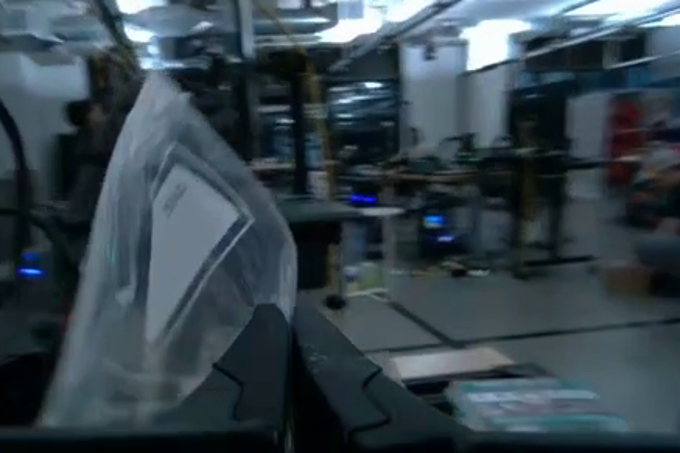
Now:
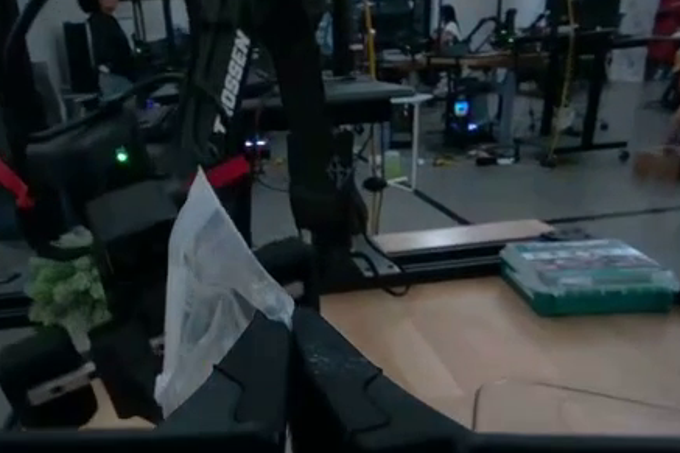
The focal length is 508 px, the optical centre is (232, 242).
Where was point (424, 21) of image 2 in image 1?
[394, 139]
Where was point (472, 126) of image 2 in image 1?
[443, 238]
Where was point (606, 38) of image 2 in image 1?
[557, 160]
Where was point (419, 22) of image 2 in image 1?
[390, 141]
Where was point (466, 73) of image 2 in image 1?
[436, 189]
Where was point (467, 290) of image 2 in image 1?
hidden
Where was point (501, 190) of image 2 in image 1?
[476, 302]
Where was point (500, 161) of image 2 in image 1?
[473, 272]
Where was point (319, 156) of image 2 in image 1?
hidden
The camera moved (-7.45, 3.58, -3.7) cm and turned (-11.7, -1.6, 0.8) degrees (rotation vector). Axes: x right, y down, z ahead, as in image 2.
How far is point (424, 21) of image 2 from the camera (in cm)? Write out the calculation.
Match in image 1: (394, 139)
Lens distortion: small
Without the rotation = (394, 139) rotated by (11.7, 1.6, -0.8) degrees = (419, 20)
Disparity in x = 419 − 424 = -5 px, too small to triangulate
Estimated depth ≈ 453.0 cm
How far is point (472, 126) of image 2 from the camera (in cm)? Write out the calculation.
Match in image 1: (443, 238)
Lens distortion: small
Without the rotation = (443, 238) rotated by (11.7, 1.6, -0.8) degrees = (464, 129)
Disparity in x = 464 − 472 = -8 px, too small to triangulate
Estimated depth ≈ 431.1 cm
